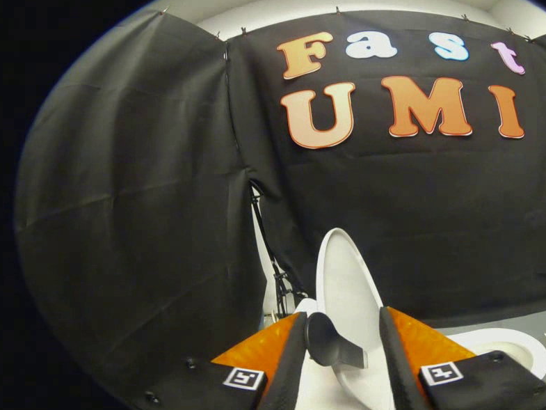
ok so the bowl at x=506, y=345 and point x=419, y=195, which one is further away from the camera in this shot point x=419, y=195
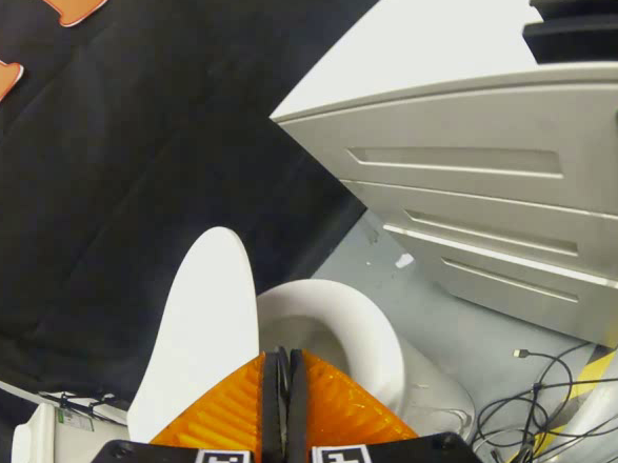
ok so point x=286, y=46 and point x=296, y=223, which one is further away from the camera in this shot point x=296, y=223
